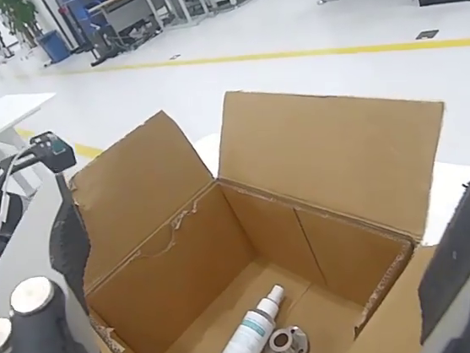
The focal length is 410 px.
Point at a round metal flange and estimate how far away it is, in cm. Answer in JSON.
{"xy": [286, 351], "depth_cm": 47.2}
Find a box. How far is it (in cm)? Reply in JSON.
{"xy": [316, 203], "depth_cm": 43.7}
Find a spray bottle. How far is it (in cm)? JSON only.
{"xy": [245, 348], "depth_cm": 47.6}
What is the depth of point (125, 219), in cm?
49.5
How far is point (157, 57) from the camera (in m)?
4.569
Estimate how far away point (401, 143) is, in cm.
35.9
